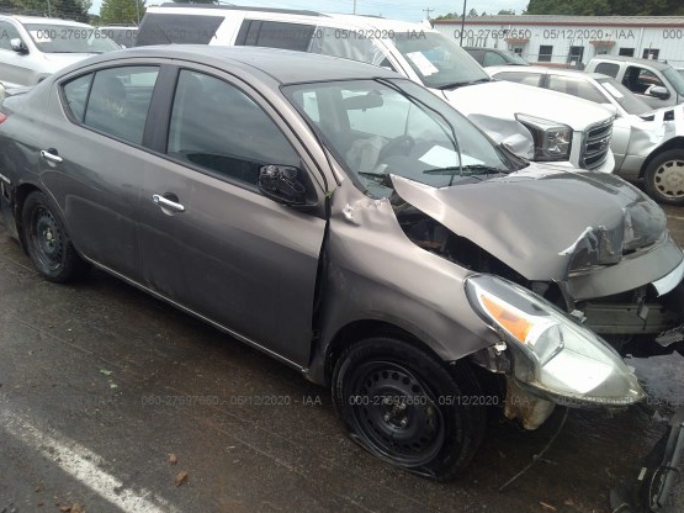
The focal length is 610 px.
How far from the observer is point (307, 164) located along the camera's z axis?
9.46ft

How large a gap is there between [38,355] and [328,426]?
5.93 feet

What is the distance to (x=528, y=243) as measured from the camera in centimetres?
262

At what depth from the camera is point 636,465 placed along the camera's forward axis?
2963mm

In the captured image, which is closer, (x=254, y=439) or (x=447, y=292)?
(x=447, y=292)

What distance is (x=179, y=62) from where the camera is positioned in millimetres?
3464

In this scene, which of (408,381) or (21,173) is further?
(21,173)

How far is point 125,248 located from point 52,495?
152 centimetres

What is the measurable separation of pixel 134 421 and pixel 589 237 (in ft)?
7.73

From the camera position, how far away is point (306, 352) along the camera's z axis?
2966 millimetres

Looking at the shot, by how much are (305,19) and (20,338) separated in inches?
180

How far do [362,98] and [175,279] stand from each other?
149 centimetres

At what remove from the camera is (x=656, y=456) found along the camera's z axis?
257 cm

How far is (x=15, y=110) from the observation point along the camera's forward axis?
14.6 feet

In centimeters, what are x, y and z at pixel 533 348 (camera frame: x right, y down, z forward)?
(72, 34, 228)

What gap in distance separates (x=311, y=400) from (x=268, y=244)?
942mm

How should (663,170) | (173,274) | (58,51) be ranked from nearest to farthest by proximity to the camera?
(173,274) → (663,170) → (58,51)

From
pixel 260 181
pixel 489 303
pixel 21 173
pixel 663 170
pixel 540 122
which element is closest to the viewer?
pixel 489 303

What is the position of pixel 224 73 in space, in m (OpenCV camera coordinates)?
(-0.63, -0.98, 3.25)

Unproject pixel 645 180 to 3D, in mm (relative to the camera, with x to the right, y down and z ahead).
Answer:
(4305, -1077, 8619)

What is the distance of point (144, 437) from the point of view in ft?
9.65

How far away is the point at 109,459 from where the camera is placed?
9.13ft

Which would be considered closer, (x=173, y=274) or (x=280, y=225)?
(x=280, y=225)
